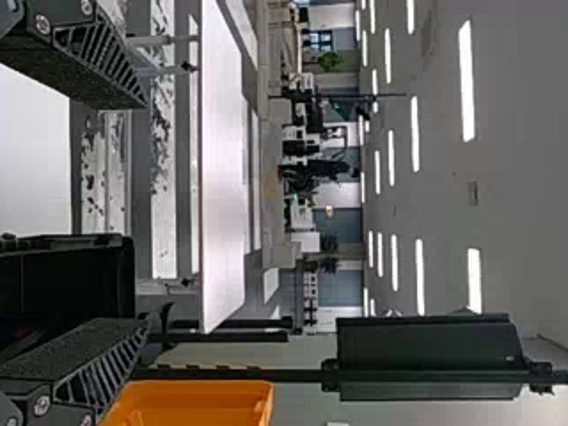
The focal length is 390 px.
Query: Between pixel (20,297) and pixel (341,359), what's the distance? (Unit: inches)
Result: ~51.0 in
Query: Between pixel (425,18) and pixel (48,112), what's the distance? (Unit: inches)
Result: ~245.4 in
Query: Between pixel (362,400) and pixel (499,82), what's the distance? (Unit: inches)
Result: ~121.6 in
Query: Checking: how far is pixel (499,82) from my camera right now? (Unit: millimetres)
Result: ~3380 mm
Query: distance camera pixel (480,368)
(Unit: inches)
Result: ~58.3 in
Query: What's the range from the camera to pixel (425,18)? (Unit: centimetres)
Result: ~560.7 cm
